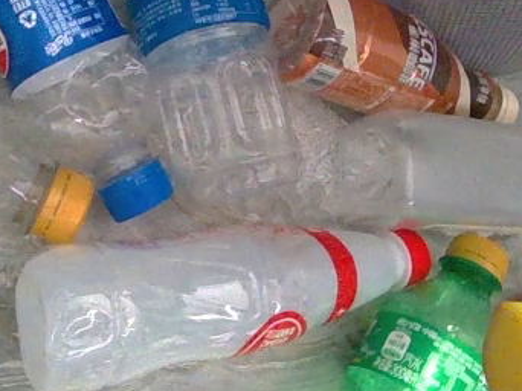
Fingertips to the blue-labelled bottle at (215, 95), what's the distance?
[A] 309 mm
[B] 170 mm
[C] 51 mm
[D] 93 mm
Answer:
B
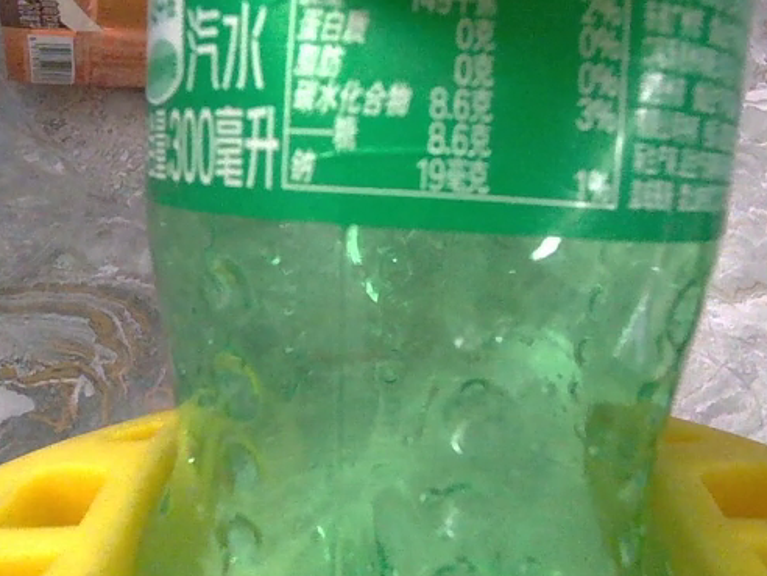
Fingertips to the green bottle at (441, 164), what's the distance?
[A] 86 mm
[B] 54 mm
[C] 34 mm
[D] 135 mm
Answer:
B
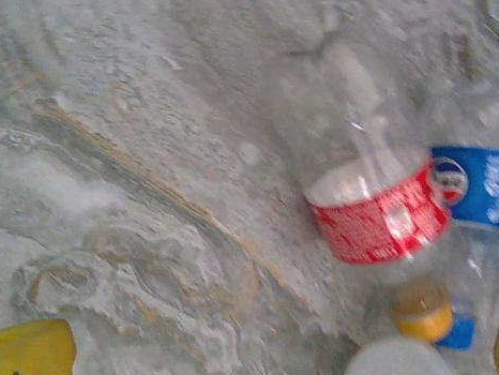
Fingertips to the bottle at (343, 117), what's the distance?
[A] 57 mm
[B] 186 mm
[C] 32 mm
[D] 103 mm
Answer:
D
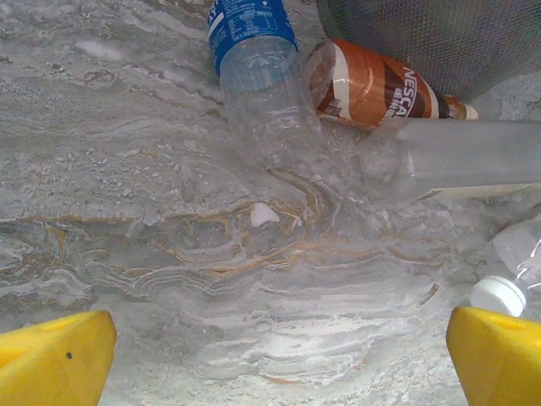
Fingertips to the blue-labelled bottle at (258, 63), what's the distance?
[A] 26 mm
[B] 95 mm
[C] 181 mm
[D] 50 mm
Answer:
C
